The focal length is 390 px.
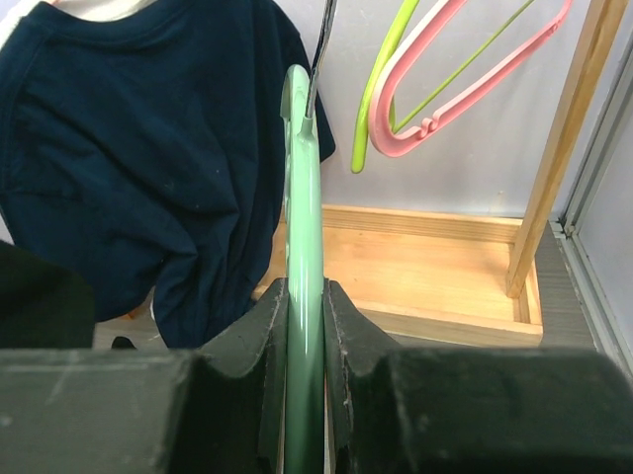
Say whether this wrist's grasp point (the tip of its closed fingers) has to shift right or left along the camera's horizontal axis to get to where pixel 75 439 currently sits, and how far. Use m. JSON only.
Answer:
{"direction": "left", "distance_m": 0.016}

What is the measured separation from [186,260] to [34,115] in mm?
227

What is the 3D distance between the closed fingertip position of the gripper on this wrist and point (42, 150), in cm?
37.6

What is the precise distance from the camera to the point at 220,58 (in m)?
0.507

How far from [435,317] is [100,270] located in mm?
445

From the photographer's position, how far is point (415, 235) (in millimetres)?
736

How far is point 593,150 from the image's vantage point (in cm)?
64.6

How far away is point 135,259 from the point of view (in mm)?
492

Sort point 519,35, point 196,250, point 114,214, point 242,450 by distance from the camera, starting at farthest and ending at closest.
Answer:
point 519,35 → point 196,250 → point 114,214 → point 242,450

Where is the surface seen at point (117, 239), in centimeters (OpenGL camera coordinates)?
(-23.6, 0.2, -47.0)

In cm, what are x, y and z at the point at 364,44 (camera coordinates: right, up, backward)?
(8.5, 31.4, -61.6)

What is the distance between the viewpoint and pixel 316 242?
0.134m

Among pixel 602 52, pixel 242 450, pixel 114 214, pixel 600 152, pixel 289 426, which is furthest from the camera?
pixel 600 152

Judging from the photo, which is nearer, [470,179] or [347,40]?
[347,40]

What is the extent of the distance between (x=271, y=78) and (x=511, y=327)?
1.597ft

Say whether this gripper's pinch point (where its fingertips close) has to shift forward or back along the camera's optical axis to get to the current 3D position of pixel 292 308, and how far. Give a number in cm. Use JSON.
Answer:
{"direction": "back", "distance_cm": 2.8}

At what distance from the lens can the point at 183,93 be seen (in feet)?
1.607

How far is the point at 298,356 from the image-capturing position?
112mm

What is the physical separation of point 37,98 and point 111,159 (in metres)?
0.090

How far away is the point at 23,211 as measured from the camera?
391 mm

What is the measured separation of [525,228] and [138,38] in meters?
0.533

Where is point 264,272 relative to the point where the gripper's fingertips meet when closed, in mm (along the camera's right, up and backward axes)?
(-73, -32, -479)

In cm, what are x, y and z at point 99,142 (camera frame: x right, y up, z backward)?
(-23.4, 10.9, -42.6)

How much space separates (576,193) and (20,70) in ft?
2.753

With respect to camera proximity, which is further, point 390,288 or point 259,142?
point 390,288

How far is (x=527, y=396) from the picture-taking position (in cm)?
3.1

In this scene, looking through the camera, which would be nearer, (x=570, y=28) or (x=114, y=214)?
(x=114, y=214)
